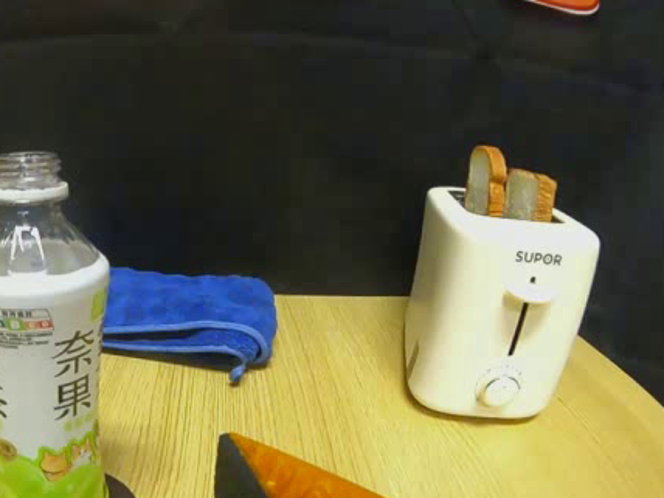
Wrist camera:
| the white toaster at (501, 314) depth from viewpoint | 0.32 m |
| the folded blue cloth at (174, 314) depth | 0.39 m |
| camera-to-bottle at (33, 360) distance | 0.13 m |
| camera depth of point (239, 165) | 0.46 m |
| range point (227, 309) to the white toaster at (501, 314) | 0.22 m |
